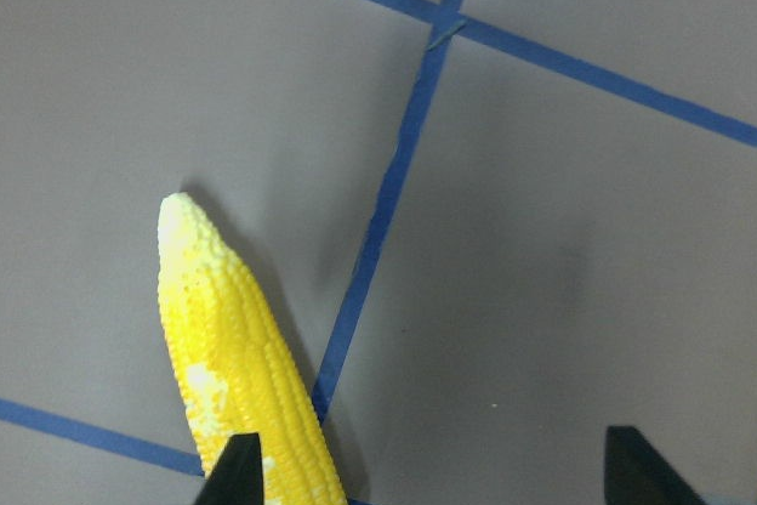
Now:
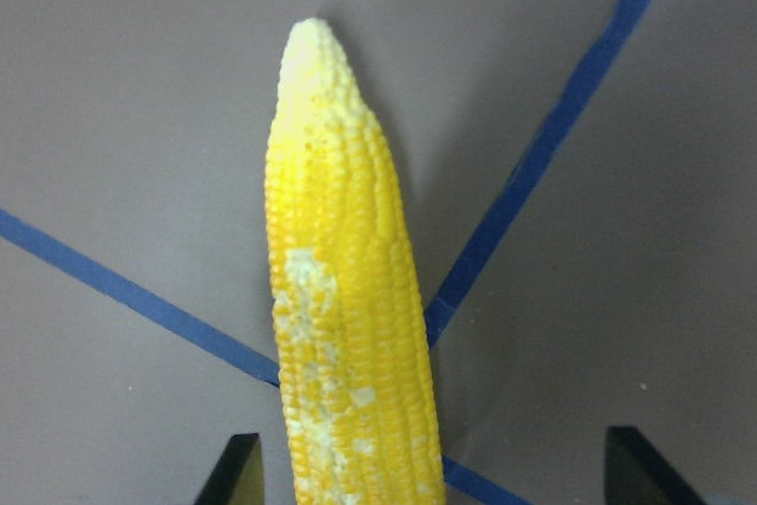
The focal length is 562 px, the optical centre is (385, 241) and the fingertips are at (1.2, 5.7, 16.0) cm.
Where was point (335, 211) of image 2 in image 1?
[215, 332]
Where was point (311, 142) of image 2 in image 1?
[187, 285]
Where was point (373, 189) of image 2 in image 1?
[241, 308]
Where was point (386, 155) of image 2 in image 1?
[249, 280]
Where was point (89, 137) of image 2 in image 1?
[15, 310]
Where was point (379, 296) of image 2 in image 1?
[262, 386]
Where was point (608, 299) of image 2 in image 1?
[448, 344]
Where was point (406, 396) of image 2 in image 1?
[301, 457]
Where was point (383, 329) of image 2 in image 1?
[271, 410]
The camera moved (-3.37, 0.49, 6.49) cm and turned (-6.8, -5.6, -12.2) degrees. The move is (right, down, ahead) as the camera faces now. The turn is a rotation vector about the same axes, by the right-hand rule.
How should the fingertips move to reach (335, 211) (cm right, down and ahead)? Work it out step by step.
Same point in image 1: (215, 332)
Lens distortion: small
With the camera's turn undone = (215, 332) rotated by (6.8, 5.6, 12.2) degrees = (266, 233)
Disparity in x = 266 − 335 = -69 px
Pixels from centre = 266 − 385 = -119 px
Depth = (focal length × move right − pixels from centre × move ahead) ÷ disparity = (562 × (-3.37) − (-119) × 6.49) ÷ (-69) = (-1893.94 − (-772.31)) ÷ (-69) = -1121.63 ÷ (-69) = 16.3 cm
Right of the camera = (x − centre x) × depth ÷ focal length = (335 − 385) × 16.3 ÷ 562 = -1.5 cm
Down from the camera = (y − centre y) × depth ÷ focal length = (211 − 241) × 16.3 ÷ 562 = -0.9 cm
From the fingertips = (right, down, depth) − fingertips = (-1.5, -0.9, 16.3) − (1.2, 5.7, 16.0) = (-2.7, -6.6, 0.3) cm
Between the fingers? no
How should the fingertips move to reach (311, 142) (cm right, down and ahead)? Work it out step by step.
Same point in image 1: (187, 285)
Lens distortion: small
With the camera's turn undone = (187, 285) rotated by (6.8, 5.6, 12.2) degrees = (249, 182)
Disparity in x = 249 − 311 = -62 px
Pixels from centre = 249 − 385 = -136 px
Depth = (focal length × move right − pixels from centre × move ahead) ÷ disparity = (562 × (-3.37) − (-136) × 6.49) ÷ (-62) = (-1893.94 − (-882.64)) ÷ (-62) = -1011.3 ÷ (-62) = 16.3 cm
Right of the camera = (x − centre x) × depth ÷ focal length = (311 − 385) × 16.3 ÷ 562 = -2.1 cm
Down from the camera = (y − centre y) × depth ÷ focal length = (142 − 241) × 16.3 ÷ 562 = -2.9 cm
From the fingertips = (right, down, depth) − fingertips = (-2.1, -2.9, 16.3) − (1.2, 5.7, 16.0) = (-3.3, -8.6, 0.3) cm
Between the fingers? no
